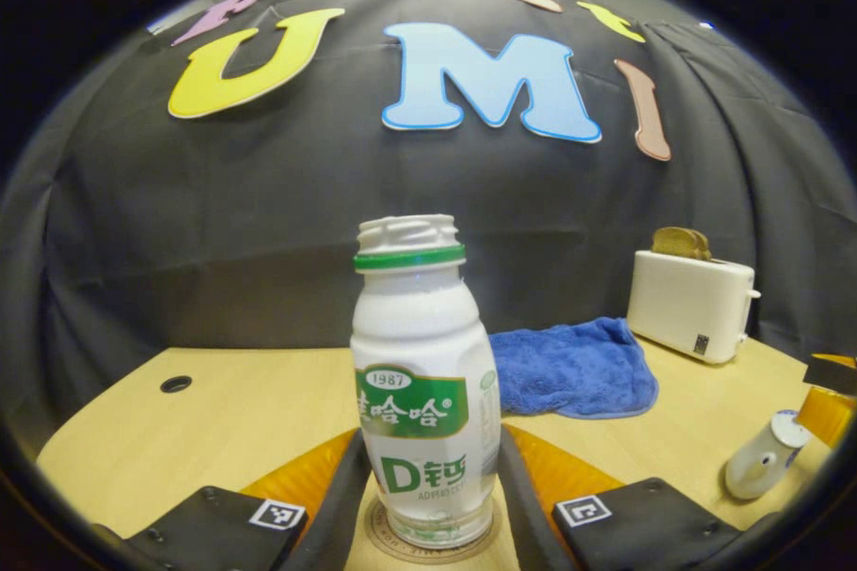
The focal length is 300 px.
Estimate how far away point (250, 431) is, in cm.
25.6
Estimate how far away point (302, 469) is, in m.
0.097
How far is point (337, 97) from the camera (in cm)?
34.8
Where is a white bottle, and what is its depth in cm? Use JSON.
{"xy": [423, 372], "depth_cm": 9.1}
